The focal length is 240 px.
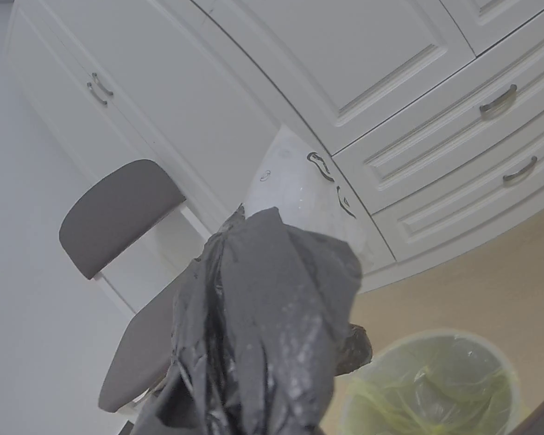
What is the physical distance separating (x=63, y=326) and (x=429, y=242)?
1.283m

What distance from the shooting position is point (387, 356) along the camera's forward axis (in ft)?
1.063

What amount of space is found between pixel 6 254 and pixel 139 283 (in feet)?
1.986

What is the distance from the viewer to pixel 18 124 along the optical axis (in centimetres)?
75.4

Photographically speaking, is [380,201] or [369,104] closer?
[369,104]

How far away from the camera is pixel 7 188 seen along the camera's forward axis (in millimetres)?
644

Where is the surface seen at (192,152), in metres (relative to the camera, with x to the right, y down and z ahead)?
(-0.221, -0.185, 0.641)

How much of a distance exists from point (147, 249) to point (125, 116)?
0.554 m

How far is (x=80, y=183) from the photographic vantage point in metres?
0.966

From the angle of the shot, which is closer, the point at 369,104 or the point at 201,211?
the point at 369,104

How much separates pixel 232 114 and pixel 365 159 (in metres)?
0.333

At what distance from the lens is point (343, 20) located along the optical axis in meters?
0.403

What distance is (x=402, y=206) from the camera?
586 mm

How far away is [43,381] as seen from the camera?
0.520 m

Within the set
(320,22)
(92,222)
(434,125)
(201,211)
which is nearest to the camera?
(320,22)

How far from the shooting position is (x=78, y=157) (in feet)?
2.499

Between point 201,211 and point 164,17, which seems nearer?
point 164,17

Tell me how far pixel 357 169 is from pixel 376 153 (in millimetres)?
56

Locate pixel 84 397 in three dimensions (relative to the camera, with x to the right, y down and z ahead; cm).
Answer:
(-67.7, 71.5, 60.9)

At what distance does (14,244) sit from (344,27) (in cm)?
130.1

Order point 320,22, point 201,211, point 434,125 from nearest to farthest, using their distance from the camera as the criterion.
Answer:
point 320,22 → point 434,125 → point 201,211

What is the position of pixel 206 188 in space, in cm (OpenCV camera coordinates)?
(-19.2, -8.7, 69.6)

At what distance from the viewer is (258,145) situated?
0.592 m
